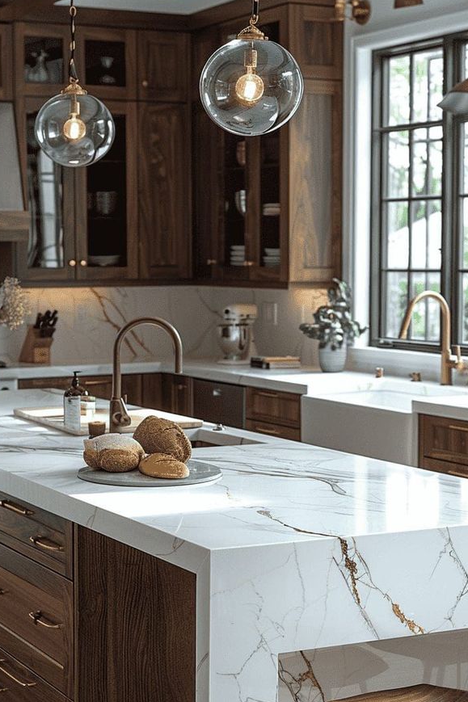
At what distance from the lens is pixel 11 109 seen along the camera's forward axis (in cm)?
673

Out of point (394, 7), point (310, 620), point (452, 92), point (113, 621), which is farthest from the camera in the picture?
point (394, 7)

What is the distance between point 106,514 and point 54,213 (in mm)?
4263

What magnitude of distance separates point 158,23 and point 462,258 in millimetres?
2320

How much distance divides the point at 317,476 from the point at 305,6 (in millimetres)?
3656

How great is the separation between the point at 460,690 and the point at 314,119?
4322 millimetres

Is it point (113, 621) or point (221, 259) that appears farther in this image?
point (221, 259)

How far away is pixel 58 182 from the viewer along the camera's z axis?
6905mm

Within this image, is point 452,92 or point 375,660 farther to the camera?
point 452,92

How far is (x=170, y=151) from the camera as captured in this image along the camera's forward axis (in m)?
7.21

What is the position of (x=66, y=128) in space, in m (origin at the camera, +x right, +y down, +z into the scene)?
(-0.49, -0.65, 3.65)

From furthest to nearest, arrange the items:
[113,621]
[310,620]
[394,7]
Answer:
[394,7], [113,621], [310,620]

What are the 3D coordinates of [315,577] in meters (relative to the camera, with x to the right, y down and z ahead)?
(0.17, 0.46, 2.52)

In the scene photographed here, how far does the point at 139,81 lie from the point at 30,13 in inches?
30.0

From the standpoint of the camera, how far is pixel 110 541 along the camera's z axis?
10.4 feet

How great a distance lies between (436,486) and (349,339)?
335cm

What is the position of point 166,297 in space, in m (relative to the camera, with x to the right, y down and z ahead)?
(-0.41, -0.32, 7.53)

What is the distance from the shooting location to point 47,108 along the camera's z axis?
12.0 ft

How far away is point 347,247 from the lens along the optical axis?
656cm

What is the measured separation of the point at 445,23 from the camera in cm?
586

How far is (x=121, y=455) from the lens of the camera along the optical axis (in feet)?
10.8

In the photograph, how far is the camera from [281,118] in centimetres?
289

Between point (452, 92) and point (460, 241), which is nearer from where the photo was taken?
point (452, 92)
